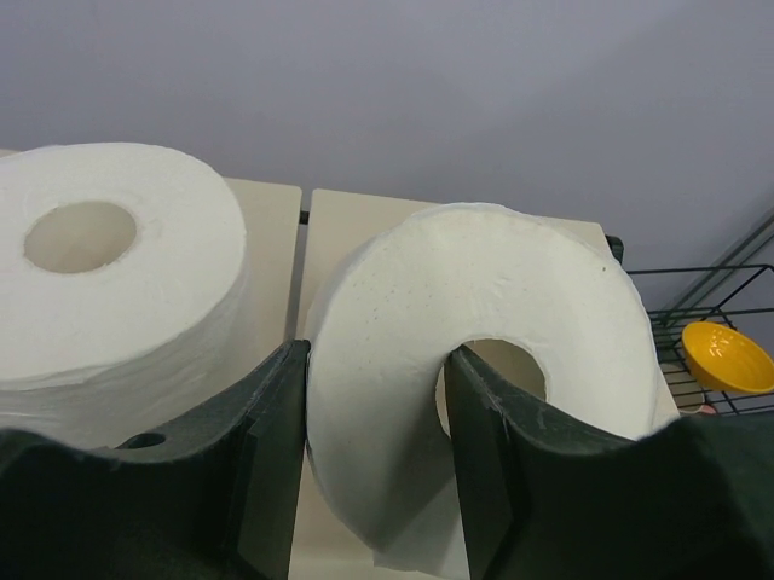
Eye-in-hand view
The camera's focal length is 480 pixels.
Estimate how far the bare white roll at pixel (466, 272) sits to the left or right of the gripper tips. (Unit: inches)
1.0 in to the right
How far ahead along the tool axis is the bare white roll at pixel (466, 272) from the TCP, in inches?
approximately 0.3 in
